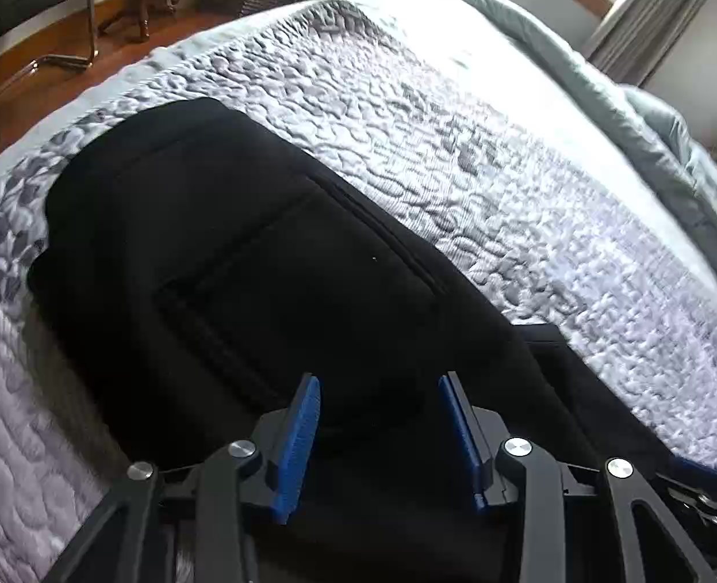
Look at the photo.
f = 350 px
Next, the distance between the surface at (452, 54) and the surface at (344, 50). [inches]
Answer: Just about 13.3 in.
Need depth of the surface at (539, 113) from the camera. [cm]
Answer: 60.6 cm.
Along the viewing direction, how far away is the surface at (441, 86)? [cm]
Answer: 44.9 cm or so.
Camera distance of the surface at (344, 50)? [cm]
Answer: About 41.2 cm.
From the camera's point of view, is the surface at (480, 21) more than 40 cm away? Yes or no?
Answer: Yes.
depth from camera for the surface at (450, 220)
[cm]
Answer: It's about 27.8 cm away.
